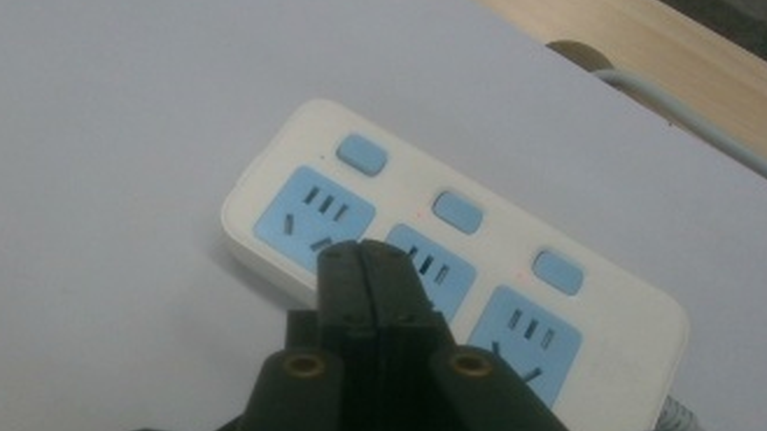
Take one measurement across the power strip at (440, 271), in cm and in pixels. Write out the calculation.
True size ≈ 16.6 cm
Edge pixels: (253, 163), (663, 400)
Apparent size = √((663 - 253)² + (400 - 163)²) = 474 px
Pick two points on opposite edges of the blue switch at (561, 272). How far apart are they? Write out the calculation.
True size ≈ 1.8 cm
Edge pixels: (538, 259), (582, 285)
Apparent size = √((582 - 538)² + (285 - 259)²) = 51 px
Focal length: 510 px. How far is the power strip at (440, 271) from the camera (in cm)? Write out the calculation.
Depth = focal length · true size / apparent size = 510 · 16.6 / 474 = 17.9 cm
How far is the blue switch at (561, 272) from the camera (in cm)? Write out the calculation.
Depth = focal length · true size / apparent size = 510 · 1.8 / 51 = 18.0 cm
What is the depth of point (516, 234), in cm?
18.8
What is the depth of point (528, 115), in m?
0.24
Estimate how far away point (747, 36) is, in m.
1.23
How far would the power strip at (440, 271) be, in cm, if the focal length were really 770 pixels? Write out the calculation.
Depth = focal length · true size / apparent size = 770 · 16.6 / 474 = 27.0 cm
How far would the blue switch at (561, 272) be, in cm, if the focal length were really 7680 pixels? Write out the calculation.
Depth = focal length · true size / apparent size = 7680 · 1.8 / 51 = 271.1 cm
